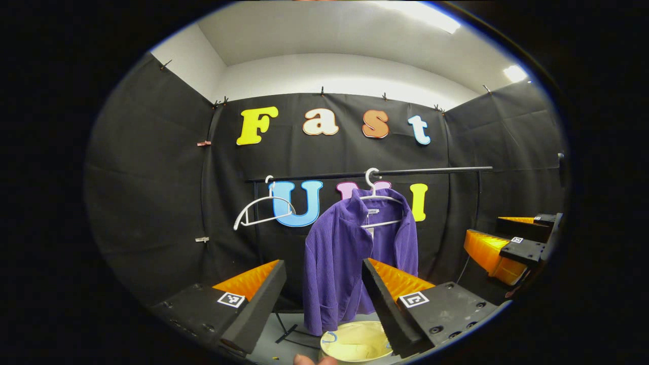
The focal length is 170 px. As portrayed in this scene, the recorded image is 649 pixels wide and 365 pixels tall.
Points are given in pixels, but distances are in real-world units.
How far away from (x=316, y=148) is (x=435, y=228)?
1067 mm

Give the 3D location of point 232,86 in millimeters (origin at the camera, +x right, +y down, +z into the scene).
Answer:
(-838, -1027, 1045)

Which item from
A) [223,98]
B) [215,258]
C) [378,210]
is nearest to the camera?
[378,210]

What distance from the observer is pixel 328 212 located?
430mm

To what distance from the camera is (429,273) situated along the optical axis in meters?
0.92

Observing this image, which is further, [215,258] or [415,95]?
[415,95]

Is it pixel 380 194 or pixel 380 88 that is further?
pixel 380 88

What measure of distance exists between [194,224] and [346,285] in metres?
0.99

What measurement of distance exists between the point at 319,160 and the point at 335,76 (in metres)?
0.87

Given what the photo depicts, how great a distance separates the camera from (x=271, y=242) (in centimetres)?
93.4

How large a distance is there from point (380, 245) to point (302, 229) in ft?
1.80

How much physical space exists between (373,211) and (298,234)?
59.9cm

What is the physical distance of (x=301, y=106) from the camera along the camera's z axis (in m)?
1.02

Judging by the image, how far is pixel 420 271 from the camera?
3.046 ft

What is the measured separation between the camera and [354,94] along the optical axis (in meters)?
1.06

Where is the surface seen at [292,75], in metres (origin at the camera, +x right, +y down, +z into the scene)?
(-0.271, -1.059, 1.061)

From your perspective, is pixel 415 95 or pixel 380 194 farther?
pixel 415 95

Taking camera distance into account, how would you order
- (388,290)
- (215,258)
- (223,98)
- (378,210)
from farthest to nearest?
(223,98)
(215,258)
(378,210)
(388,290)

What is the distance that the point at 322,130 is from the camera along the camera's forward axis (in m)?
1.01

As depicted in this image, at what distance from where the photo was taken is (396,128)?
40.11 inches

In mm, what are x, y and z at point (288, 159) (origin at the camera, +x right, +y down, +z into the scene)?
(-222, -185, 987)

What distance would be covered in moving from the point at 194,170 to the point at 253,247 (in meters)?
0.72

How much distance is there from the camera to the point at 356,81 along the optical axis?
42.13 inches
